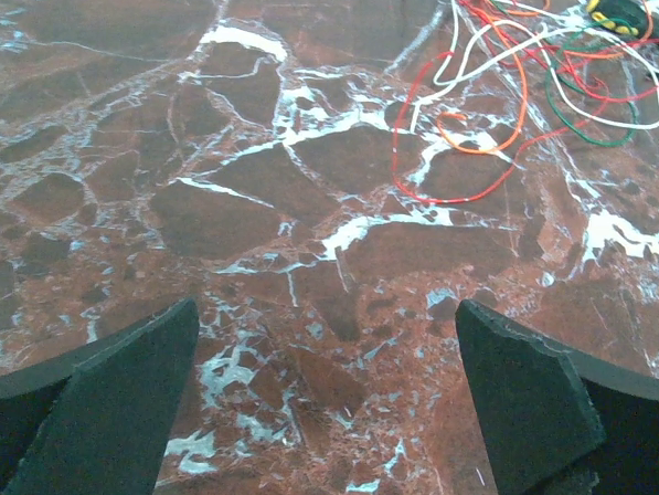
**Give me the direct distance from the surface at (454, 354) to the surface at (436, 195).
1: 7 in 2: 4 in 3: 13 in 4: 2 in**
2

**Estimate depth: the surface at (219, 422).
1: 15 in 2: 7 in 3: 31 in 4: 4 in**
2

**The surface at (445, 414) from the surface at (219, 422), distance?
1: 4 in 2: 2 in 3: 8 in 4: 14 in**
1

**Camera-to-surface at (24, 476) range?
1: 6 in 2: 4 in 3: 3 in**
3

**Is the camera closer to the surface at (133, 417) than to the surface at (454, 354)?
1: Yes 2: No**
1

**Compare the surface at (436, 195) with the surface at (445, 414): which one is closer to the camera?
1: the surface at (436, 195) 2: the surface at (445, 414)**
2

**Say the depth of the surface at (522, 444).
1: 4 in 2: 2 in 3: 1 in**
1

